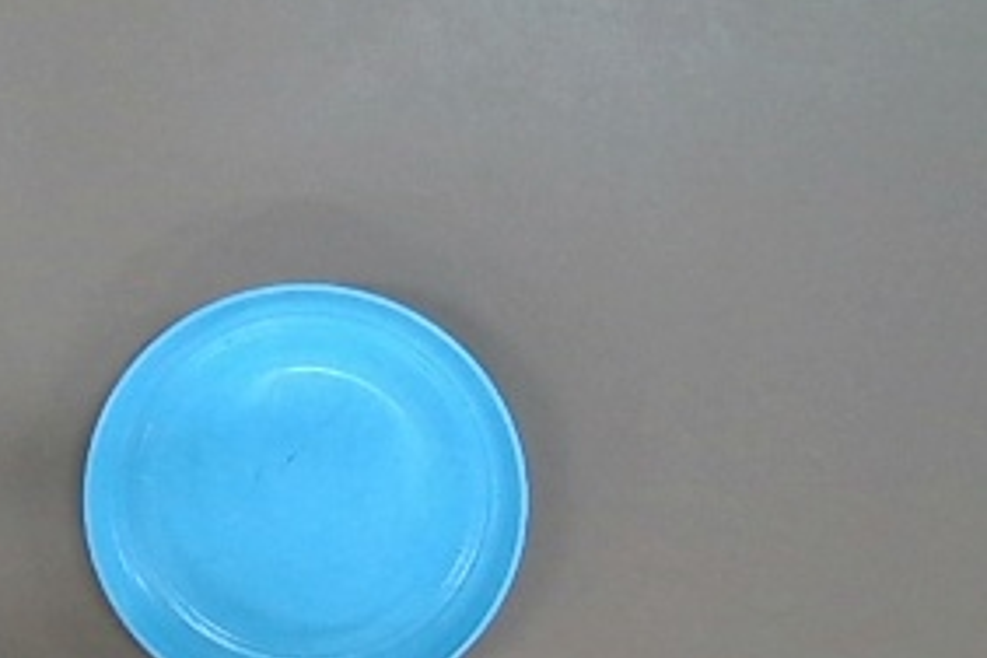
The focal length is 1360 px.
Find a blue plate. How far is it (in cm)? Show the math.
Location: (306, 474)
Edges: (151, 345), (460, 654)
Span in pixels = sqrt((460 - 151)**2 + (654 - 345)**2) = 437 px
Real span ~ 19.7 cm
Distance from the camera = focal length * real span / span in pixels = 1360 * 19.7 / 437 = 61.3 cm
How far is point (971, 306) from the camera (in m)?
0.605
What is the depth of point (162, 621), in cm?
62.3
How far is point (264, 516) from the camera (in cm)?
62.6
